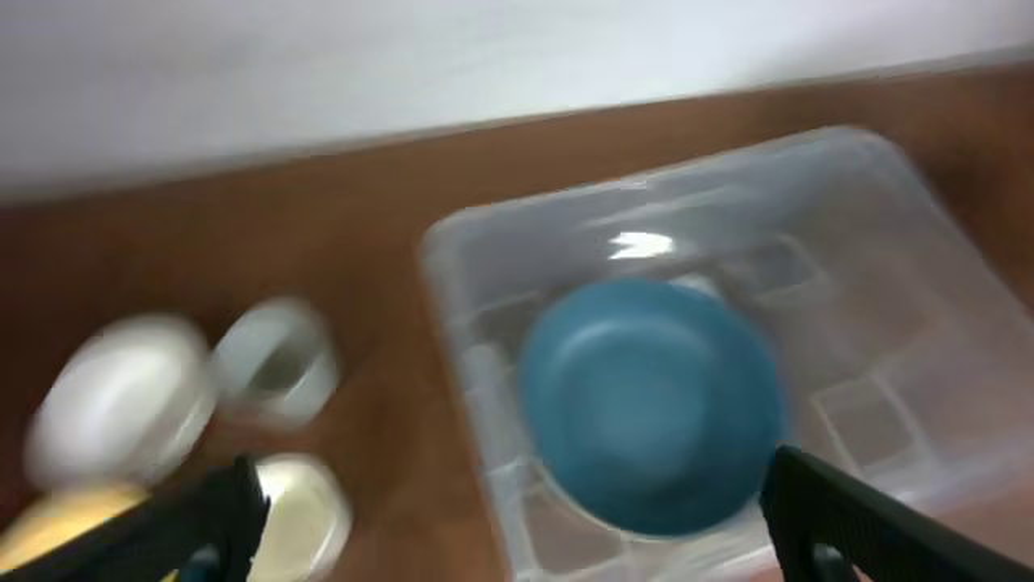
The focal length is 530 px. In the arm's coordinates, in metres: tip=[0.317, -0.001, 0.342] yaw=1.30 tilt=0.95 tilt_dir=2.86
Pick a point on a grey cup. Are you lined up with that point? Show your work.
Grey cup: at (277, 359)
Spot straight below the gripper: (505, 549)
Gap right in the picture ≈ -0.190 m
Gap up in the picture ≈ 0.135 m
Picture right, in the arm's axes = (cos(yaw), sin(yaw)) = (cos(1.30), sin(1.30)) = (0.267, 0.964)
Picture up, in the arm's axes = (-sin(yaw), cos(yaw)) = (-0.964, 0.267)
Move = gap right * picture right + gap up * picture up = -0.190 * (0.267, 0.964) + 0.135 * (-0.964, 0.267) = (-0.181, -0.147) m
New position = tip + move = (0.317, -0.001) + (-0.181, -0.147) = (0.136, -0.148) m
Distance to move = sqrt((-0.181)^2 + (-0.147)^2) = 0.233 m
Lined up (within 0.02 m)? 0.233 >= 0.02, so no
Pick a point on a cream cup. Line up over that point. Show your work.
Cream cup: at (307, 510)
Spot straight below the gripper: (505, 549)
Gap right in the picture ≈ -0.156 m
Gap up in the picture ≈ 0.025 m
Picture right, in the arm's axes = (cos(yaw), sin(yaw)) = (cos(1.30), sin(1.30)) = (0.267, 0.964)
Picture up, in the arm's axes = (-sin(yaw), cos(yaw)) = (-0.964, 0.267)
Move = gap right * picture right + gap up * picture up = -0.156 * (0.267, 0.964) + 0.025 * (-0.964, 0.267) = (-0.066, -0.144) m
New position = tip + move = (0.317, -0.001) + (-0.066, -0.144) = (0.251, -0.145) m
Distance to move = sqrt((-0.066)^2 + (-0.144)^2) = 0.158 m
Lined up before the move (within 0.02 m)? 0.158 >= 0.02, so no
